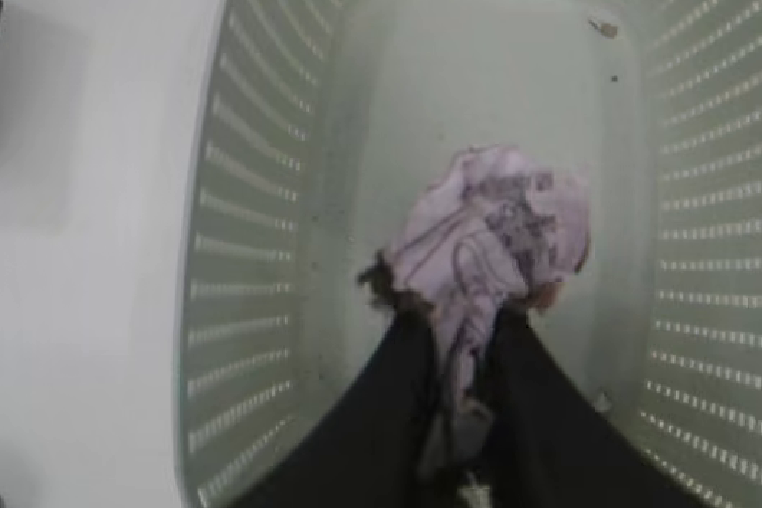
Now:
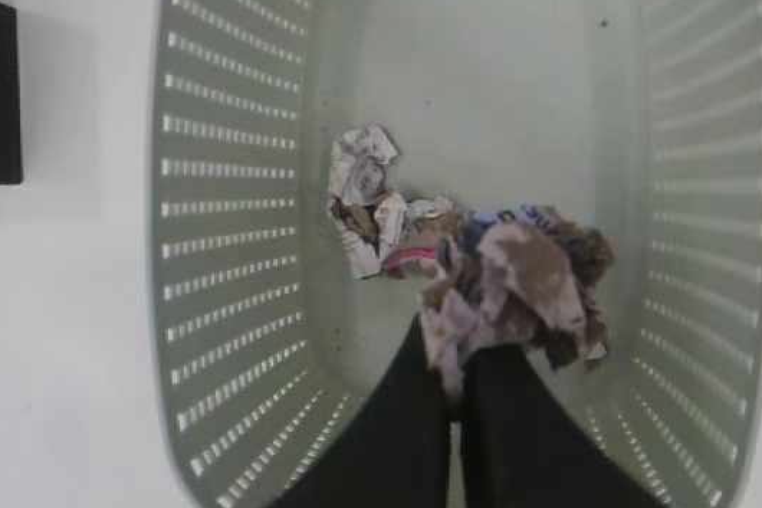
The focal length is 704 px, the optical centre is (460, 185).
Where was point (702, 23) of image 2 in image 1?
[728, 76]
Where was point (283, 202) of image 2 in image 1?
[284, 224]
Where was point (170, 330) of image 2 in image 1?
[192, 331]
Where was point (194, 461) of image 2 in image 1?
[204, 486]
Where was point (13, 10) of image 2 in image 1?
[0, 2]
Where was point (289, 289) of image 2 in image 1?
[280, 321]
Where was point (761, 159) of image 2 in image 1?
out of view
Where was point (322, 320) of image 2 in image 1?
[310, 358]
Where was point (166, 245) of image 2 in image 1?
[198, 234]
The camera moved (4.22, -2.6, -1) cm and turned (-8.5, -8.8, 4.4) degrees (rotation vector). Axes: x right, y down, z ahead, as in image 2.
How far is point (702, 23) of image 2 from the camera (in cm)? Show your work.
Match in image 1: (728, 76)
Lens distortion: small
Corrected for the turn = (728, 76) rotated by (8.5, 8.8, -4.4) degrees = (860, -75)
Parallax in x = 860 - 702 = 158 px
Pixels from centre = 860 - 460 = 400 px
Depth = (focal length × move right - pixels from centre × move ahead) / parallax = (704 × 4.22 - 400 × (-1)) / 158 = (2970.88 - (-400)) / 158 = 3370.88 / 158 = 21.3 cm
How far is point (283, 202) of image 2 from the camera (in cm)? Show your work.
Match in image 1: (284, 224)
Lens distortion: small
Corrected for the turn = (284, 224) rotated by (8.5, 8.8, -4.4) degrees = (395, 129)
Parallax in x = 395 - 283 = 112 px
Pixels from centre = 395 - 460 = -65 px
Depth = (focal length × move right - pixels from centre × move ahead) / parallax = (704 × 4.22 - (-65) × (-1)) / 112 = (2970.88 - 65) / 112 = 2905.88 / 112 = 25.9 cm
